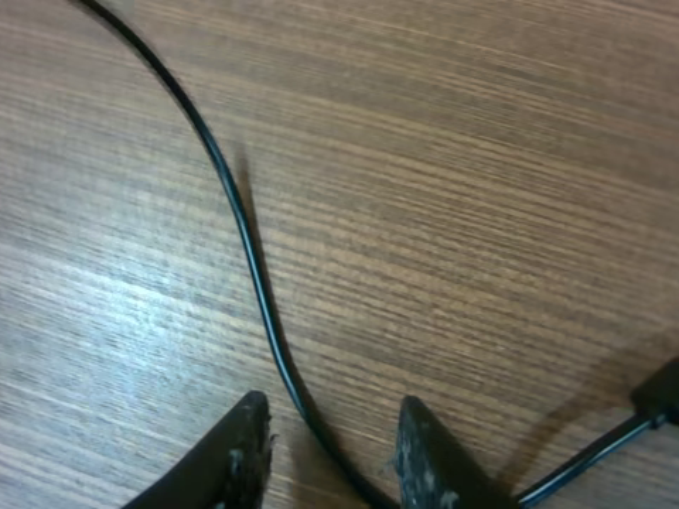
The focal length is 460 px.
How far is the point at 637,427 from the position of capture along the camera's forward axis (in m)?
0.111

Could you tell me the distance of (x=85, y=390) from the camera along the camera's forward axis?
0.120 m

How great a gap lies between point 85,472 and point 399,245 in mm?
101

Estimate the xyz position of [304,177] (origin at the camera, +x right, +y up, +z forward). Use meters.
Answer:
(-0.010, 0.023, 0.139)

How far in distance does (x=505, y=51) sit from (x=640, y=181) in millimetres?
60

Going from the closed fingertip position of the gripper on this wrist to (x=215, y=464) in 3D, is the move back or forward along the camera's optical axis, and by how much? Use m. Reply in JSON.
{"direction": "back", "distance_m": 0.031}

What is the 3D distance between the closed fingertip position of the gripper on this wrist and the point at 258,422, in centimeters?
1.6

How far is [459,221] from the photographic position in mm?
133

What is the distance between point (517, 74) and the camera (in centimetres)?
14.9

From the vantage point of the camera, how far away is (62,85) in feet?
0.497

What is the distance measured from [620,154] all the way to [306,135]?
0.317ft

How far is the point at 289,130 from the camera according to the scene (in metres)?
0.144

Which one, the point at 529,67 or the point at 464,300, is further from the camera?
the point at 529,67

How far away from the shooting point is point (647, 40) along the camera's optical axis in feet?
0.502

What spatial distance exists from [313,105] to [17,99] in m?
0.098

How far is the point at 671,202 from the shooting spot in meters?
0.134

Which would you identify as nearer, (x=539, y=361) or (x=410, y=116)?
(x=539, y=361)

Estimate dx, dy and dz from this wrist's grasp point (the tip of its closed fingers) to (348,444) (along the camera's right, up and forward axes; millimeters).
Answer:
(3, -14, 20)

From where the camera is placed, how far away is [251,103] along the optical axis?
0.147m

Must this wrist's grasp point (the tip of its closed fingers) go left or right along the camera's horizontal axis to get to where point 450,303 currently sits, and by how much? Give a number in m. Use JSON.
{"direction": "right", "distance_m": 0.031}

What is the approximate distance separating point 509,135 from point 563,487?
99 mm

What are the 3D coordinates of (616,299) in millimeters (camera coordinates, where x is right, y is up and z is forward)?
(76, -12, 125)

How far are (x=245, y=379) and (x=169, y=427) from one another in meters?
0.022

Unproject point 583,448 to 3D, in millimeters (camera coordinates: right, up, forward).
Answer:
(60, -48, 112)

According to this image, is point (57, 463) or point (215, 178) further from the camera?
point (215, 178)
